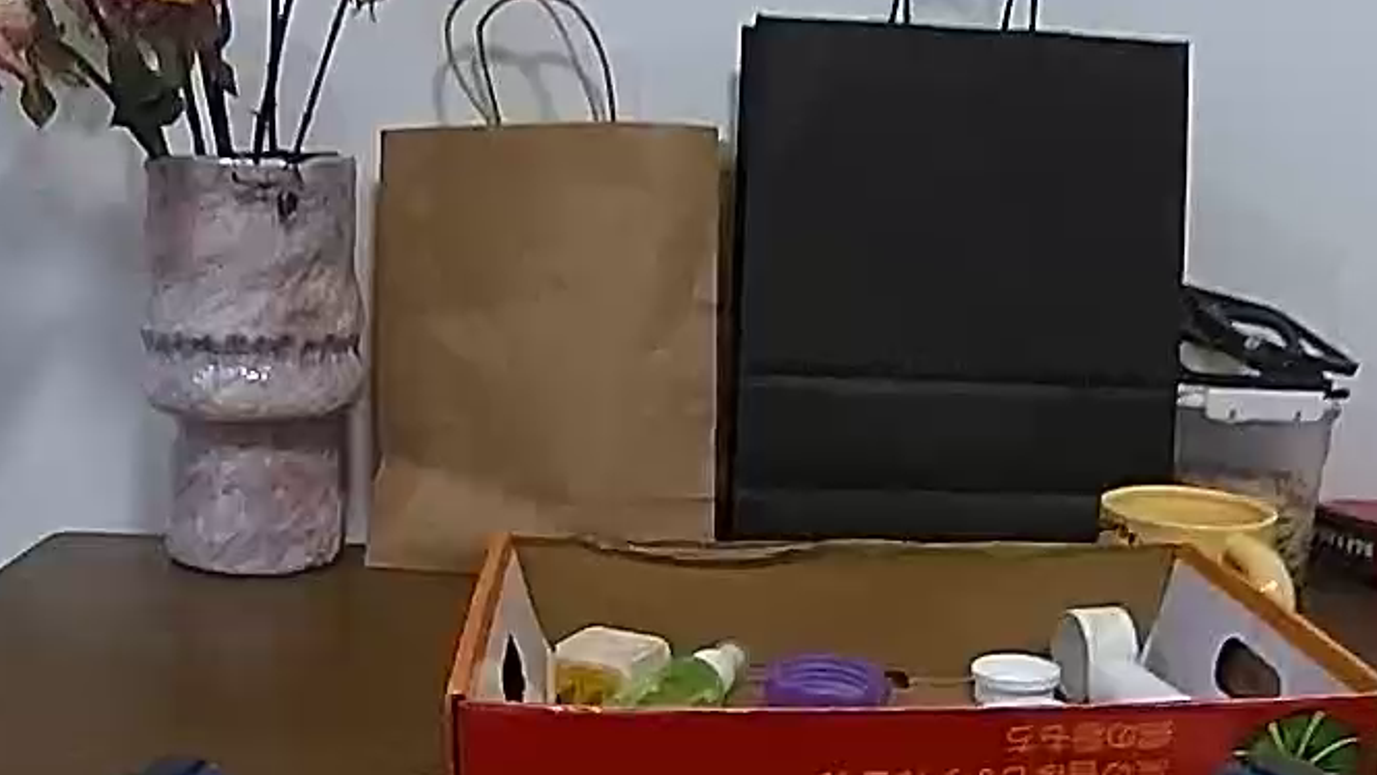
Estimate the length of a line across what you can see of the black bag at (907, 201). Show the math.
Actual span ≈ 25.8 cm
Edge pixels: (735, 197), (1184, 209)
Span in the image = √((1184 − 735)² + (209 − 197)²) = 449 px
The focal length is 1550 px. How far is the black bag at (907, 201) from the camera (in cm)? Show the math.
Distance from the camera = focal length × actual span / span in the image = 1550 × 25.8 / 449 = 89.1 cm
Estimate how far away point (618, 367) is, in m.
0.895
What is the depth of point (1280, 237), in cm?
97.9
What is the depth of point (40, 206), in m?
0.940
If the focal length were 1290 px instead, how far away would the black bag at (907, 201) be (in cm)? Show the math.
Distance from the camera = focal length × actual span / span in the image = 1290 × 25.8 / 449 = 74.1 cm
